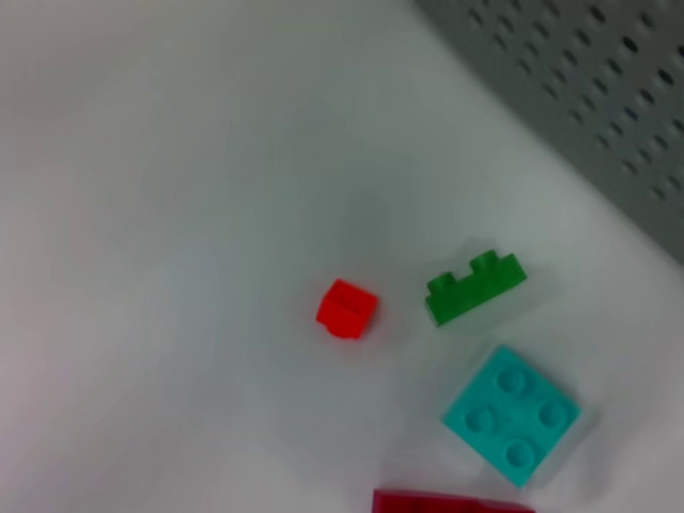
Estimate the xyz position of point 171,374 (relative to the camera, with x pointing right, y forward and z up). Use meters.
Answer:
(-0.061, 0.224, -0.040)

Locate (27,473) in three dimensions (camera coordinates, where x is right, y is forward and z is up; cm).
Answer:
(-10.9, 22.1, -7.2)

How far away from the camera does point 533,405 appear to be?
0.209 m

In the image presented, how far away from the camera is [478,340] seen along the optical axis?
0.726 feet

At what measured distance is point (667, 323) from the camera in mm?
219

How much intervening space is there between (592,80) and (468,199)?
7.2 cm

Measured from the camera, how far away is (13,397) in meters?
0.225

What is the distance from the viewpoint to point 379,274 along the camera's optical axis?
0.742ft

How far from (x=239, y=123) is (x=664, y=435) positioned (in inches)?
7.09

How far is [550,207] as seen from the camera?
0.227m

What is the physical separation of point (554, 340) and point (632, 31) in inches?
4.47

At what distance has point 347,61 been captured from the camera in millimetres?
238

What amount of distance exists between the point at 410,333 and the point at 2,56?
0.604 feet

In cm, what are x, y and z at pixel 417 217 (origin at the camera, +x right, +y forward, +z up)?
(2.4, 22.8, 1.5)

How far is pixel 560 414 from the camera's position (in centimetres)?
20.8

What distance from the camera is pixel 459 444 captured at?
0.709 ft

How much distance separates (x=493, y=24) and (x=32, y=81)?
0.169 meters

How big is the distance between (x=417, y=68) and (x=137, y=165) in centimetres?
10.7
